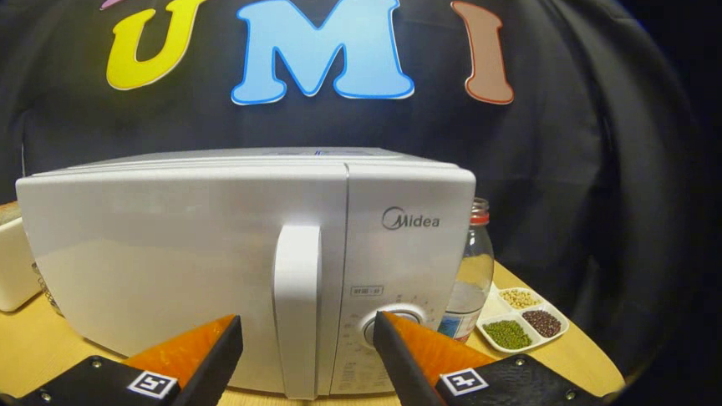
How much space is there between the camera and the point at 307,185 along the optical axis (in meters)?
0.124

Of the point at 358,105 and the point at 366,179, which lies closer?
the point at 366,179

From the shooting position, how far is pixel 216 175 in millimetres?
117

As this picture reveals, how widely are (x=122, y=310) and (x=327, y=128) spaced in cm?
45.5

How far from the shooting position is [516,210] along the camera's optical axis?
1.780ft

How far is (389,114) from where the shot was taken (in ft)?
1.606

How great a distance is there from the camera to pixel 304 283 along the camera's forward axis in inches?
4.47

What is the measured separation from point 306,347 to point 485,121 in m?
0.552

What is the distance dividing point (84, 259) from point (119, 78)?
61.0 centimetres

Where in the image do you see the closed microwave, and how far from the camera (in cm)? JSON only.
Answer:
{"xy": [236, 250], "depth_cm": 12.9}

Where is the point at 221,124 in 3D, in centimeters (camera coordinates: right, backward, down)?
(-27.0, -47.1, -18.5)

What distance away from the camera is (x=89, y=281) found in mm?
125

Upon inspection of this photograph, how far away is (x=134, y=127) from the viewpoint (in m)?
0.436

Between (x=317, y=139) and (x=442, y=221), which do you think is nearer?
(x=442, y=221)

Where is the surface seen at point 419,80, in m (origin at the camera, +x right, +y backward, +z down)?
(0.124, -0.475, -0.269)

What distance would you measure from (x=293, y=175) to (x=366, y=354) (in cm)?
14.4

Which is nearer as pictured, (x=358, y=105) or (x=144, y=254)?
(x=144, y=254)

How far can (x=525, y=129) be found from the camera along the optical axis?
1.669 feet
